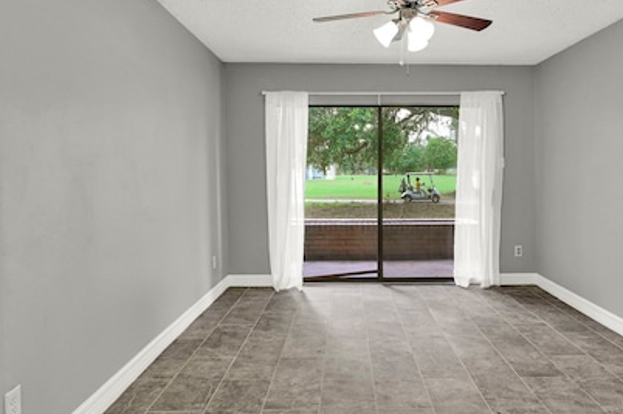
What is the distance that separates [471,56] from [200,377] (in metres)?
3.70

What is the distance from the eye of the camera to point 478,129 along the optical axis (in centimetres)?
460

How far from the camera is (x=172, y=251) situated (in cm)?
348

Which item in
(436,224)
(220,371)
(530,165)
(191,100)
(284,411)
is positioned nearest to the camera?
(284,411)

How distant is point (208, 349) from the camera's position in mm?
3321

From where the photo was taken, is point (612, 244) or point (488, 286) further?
point (488, 286)

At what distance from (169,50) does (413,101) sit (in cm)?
260

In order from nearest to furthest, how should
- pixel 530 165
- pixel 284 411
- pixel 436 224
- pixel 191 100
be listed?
pixel 284 411 → pixel 191 100 → pixel 530 165 → pixel 436 224

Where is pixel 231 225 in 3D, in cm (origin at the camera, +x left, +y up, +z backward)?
(84, -19, -494)

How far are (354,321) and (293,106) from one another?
227cm

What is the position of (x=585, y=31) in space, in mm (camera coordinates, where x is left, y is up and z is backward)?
(-2284, 1460, -3483)

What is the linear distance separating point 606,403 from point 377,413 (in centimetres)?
125

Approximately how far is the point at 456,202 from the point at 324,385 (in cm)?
279

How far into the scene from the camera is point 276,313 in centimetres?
408

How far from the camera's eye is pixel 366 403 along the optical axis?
247cm

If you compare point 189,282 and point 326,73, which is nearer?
point 189,282

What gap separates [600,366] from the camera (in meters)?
2.78

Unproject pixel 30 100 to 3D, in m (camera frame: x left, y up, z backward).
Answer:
(1.13, 0.44, -1.92)

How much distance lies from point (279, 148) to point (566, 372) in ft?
10.6

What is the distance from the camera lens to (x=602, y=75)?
136 inches

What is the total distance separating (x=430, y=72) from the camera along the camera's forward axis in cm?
468

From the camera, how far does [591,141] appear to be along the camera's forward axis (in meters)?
3.64
